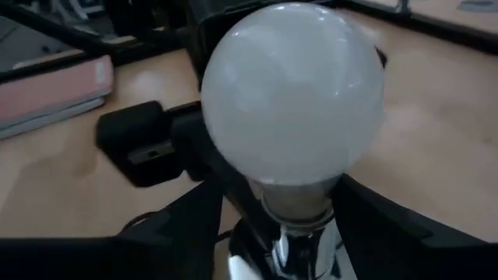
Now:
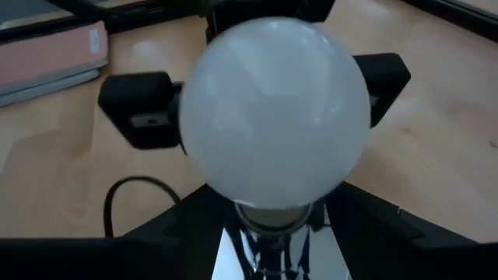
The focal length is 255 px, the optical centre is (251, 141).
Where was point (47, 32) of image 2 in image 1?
[57, 68]
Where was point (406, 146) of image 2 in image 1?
[410, 151]
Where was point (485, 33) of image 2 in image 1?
[473, 45]
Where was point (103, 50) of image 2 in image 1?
[109, 79]
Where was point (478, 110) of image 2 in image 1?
[477, 113]
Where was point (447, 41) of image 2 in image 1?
[437, 54]
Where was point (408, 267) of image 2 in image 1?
on the gripper
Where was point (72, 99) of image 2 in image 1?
[78, 126]
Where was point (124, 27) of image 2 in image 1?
[129, 60]
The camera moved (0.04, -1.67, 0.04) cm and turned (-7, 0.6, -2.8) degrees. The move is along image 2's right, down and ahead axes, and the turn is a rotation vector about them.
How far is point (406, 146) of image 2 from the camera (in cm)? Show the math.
Match in image 1: (410, 151)
Lens distortion: small
Corrected for the turn = (410, 151) rotated by (7, -0.6, 2.8) degrees = (407, 128)
Parallax in y = 128 − 146 = -18 px
Pixels from centre = 128 − 141 = -13 px
Depth = (focal length × move down − pixels from centre × move ahead) / parallax = (255 × (-1.67) − (-13) × 0.04) / (-18) = (-425.85 − (-0.52)) / (-18) = -425.33 / (-18) = 23.6 cm
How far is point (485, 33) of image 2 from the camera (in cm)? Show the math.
Match in image 1: (473, 45)
Lens distortion: small
Corrected for the turn = (473, 45) rotated by (7, -0.6, 2.8) degrees = (485, 20)
Parallax in y = 20 − 33 = -13 px
Pixels from centre = 20 − 141 = -121 px
Depth = (focal length × move down − pixels from centre × move ahead) / parallax = (255 × (-1.67) − (-121) × 0.04) / (-13) = (-425.85 − (-4.84)) / (-13) = -421.01 / (-13) = 32.4 cm
